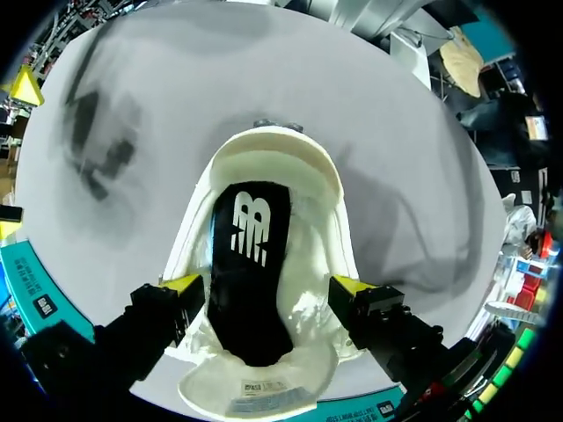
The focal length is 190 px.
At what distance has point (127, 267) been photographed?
6.64 inches

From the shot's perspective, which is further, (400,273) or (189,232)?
(400,273)

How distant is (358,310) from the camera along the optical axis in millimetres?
66

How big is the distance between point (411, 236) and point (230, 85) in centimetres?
28.0

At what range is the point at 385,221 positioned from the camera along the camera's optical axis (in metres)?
0.187

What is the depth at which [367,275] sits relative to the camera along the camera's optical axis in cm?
19.1

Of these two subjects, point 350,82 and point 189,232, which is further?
point 350,82

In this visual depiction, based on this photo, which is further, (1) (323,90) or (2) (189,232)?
(1) (323,90)

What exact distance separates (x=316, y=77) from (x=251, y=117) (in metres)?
0.090

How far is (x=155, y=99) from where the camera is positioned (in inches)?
6.07

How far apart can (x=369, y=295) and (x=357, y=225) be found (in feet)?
0.429

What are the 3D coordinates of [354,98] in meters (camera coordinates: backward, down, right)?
(-0.171, -0.127, 0.091)

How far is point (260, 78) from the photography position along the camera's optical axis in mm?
162

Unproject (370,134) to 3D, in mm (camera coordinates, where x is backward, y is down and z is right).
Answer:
(-177, -85, 108)

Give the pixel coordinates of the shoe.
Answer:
(274, 167)

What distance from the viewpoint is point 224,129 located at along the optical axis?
0.166m

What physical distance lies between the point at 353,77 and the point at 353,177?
0.418 feet

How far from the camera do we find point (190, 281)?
84mm
